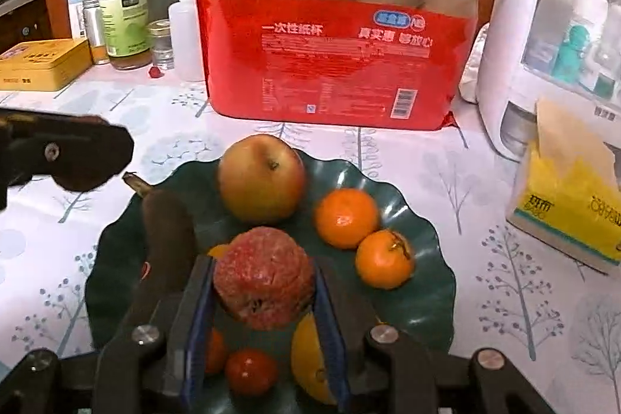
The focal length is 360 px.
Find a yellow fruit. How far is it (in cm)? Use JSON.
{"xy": [309, 356], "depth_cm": 16.1}
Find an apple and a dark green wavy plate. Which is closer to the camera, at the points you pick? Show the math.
Apple: at (260, 179), depth ≈ 24.5 cm
Dark green wavy plate: at (431, 297), depth ≈ 20.9 cm
Compare the depths: 20.9 < 24.5
Closer to the camera: dark green wavy plate
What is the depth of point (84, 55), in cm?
51.4
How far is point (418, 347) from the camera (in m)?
0.071
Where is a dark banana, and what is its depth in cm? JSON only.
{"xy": [170, 231], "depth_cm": 23.4}
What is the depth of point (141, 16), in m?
0.476
